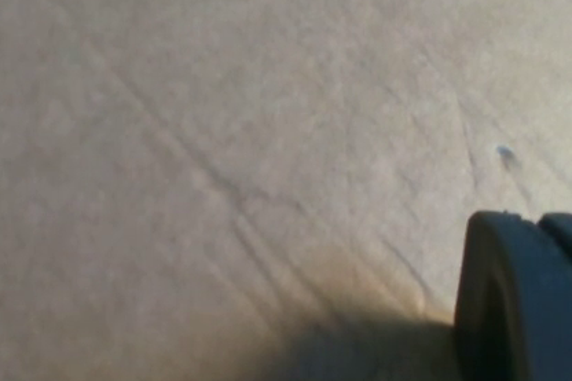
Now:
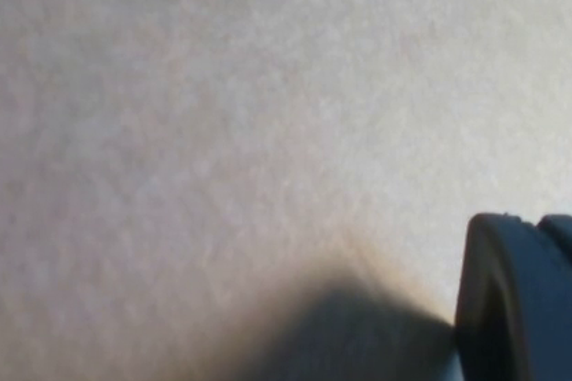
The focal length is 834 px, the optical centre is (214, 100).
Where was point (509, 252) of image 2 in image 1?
on the gripper
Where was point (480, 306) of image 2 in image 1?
on the gripper
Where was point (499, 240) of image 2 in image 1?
on the gripper
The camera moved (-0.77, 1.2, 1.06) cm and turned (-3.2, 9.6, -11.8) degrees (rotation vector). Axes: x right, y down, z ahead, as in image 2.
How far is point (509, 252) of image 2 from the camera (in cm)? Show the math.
Match in image 1: it moves with the camera, so can't triangulate
Estimated depth ≈ 10.3 cm
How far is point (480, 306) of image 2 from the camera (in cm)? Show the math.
Match in image 1: it moves with the camera, so can't triangulate
Estimated depth ≈ 10.8 cm
